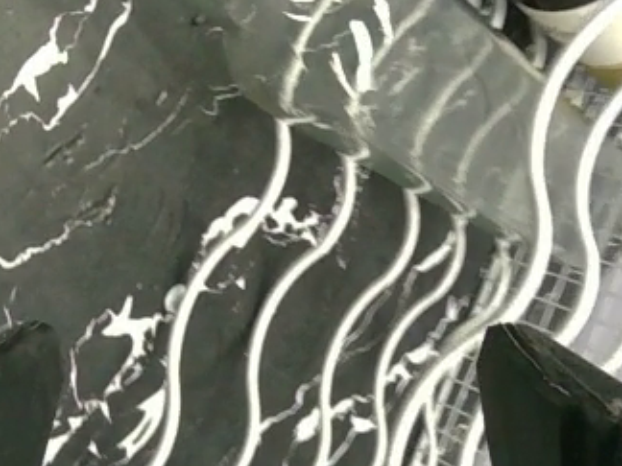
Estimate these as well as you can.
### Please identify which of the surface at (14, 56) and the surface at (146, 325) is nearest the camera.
The surface at (14, 56), I think.

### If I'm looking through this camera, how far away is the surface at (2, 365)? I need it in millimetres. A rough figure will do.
I'd say 118 mm.

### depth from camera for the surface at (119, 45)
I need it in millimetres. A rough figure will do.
That's 238 mm.

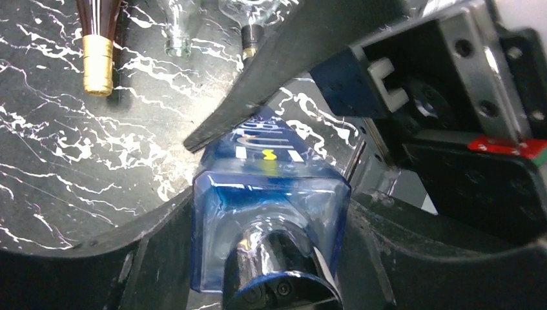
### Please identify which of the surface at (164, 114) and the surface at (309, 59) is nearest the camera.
The surface at (309, 59), I think.

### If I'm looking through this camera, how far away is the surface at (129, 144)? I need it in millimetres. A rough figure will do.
I'd say 347 mm.

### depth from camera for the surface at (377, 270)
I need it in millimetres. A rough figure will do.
That's 77 mm.

